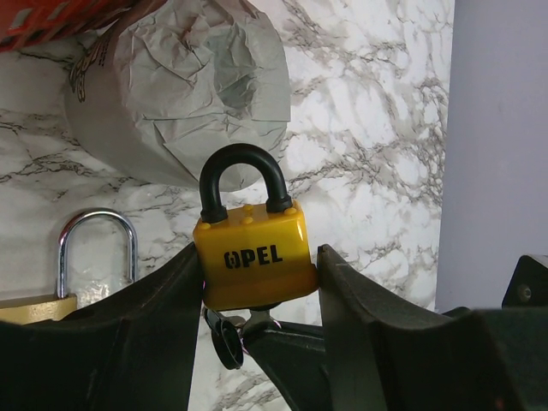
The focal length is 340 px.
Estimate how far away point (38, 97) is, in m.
0.215
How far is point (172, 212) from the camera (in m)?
0.282
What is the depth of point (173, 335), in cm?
10.0
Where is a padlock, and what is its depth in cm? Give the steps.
Location: (252, 247)
Edges: (237, 144), (263, 305)
Size in pixels = √((263 − 237)² + (305 − 144)²) = 163 px
Physical size ≈ 6.3 cm
Depth = focal length × physical size ÷ size in pixels = 340 × 6.3 ÷ 163 = 13.1 cm
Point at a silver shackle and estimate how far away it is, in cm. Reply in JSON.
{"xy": [92, 213], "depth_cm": 23.4}
